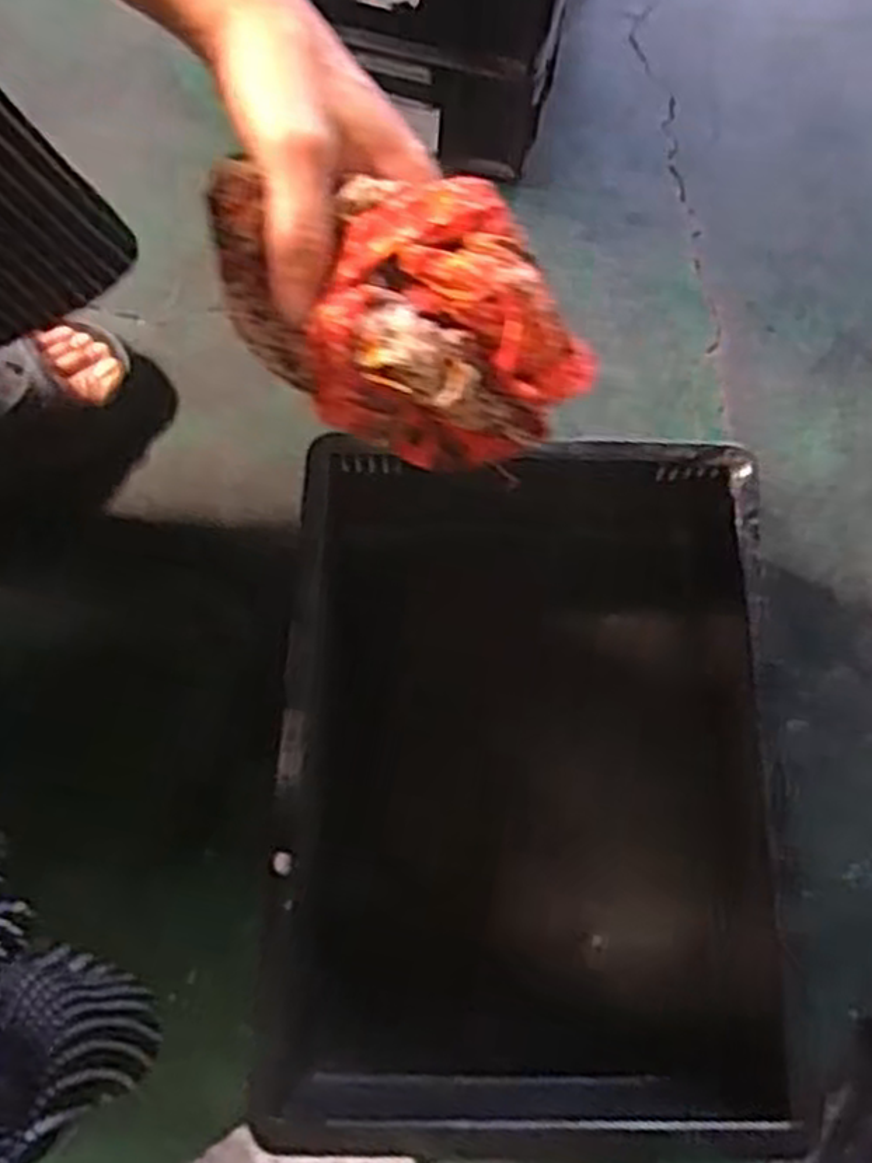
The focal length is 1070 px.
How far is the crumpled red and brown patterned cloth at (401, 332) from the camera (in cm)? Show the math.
Edges: (228, 318), (564, 318)
Actual size ≈ 11.4 cm
Size in pixels = 564 - 228 = 336 px
Depth = focal length · actual size / size in pixels = 1070 · 11.4 / 336 = 36.3 cm
